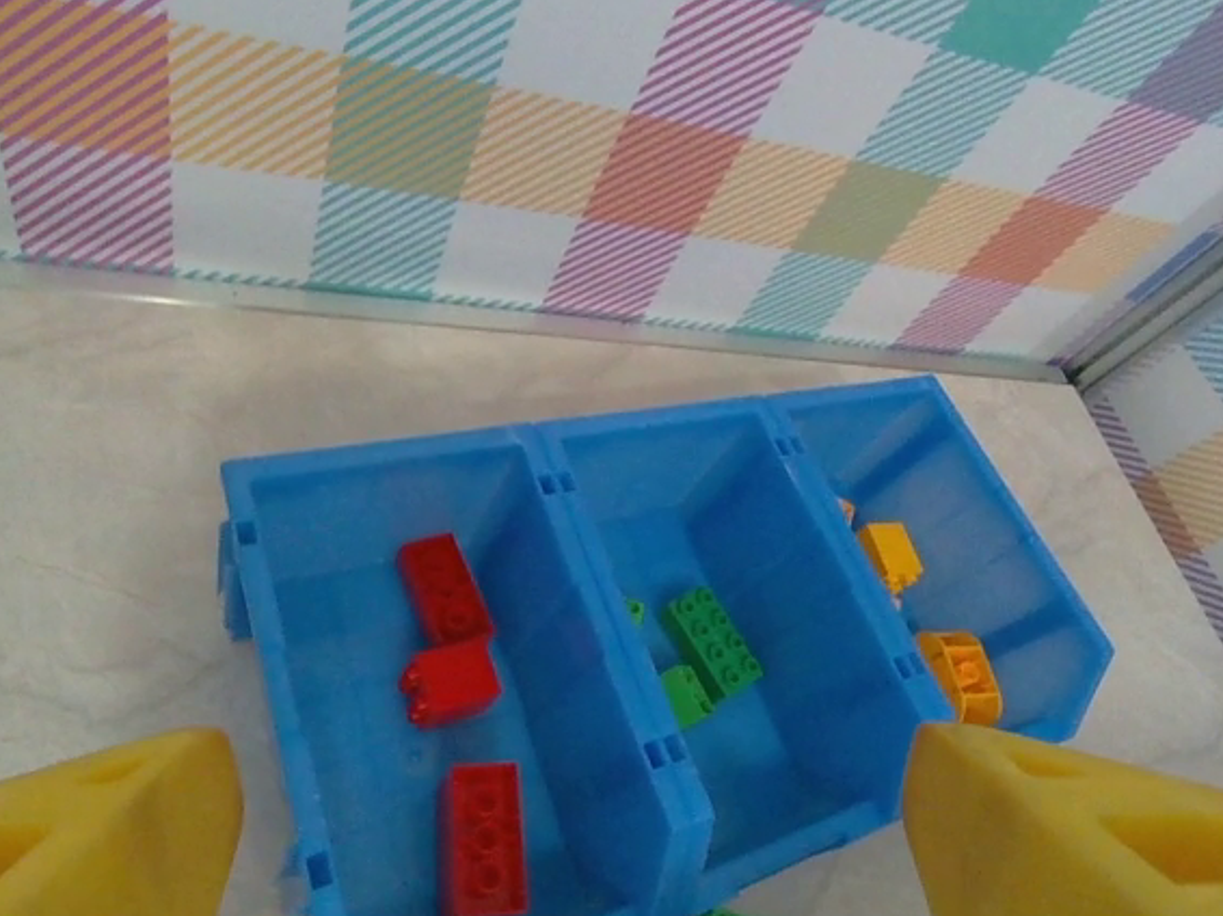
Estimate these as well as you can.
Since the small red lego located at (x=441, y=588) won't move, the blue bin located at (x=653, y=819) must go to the left in the image to meet it.
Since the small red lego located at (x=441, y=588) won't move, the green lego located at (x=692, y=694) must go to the left in the image to meet it.
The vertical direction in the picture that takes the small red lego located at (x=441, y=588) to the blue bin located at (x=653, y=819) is down.
